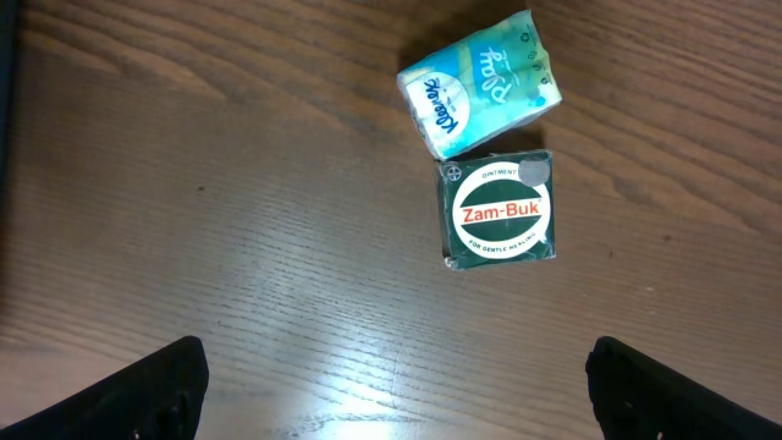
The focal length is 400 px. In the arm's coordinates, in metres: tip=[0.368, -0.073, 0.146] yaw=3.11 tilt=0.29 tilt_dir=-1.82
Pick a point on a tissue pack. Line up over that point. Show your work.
Tissue pack: pixel (482, 83)
Where the gripper would land: (375, 233)
Gap right in the picture ≈ 0.053 m
Gap up in the picture ≈ 0.085 m
Picture right, in the arm's axes = (cos(yaw), sin(yaw)) = (cos(3.11), sin(3.11)) = (-1.000, 0.032)
Picture up, in the arm's axes = (-sin(yaw), cos(yaw)) = (-0.032, -1.000)
Move = gap right · picture right + gap up · picture up = 0.053 · (-1.000, 0.032) + 0.085 · (-0.032, -1.000) = (-0.056, -0.083) m
Goal = tip + move = (0.368, -0.073) + (-0.056, -0.083) = (0.312, -0.156) m
Length of the move = √((-0.056)² + (-0.083)²) = 0.100 m
Lined up before moving (within 0.02 m)? 0.100 ≥ 0.02, so no
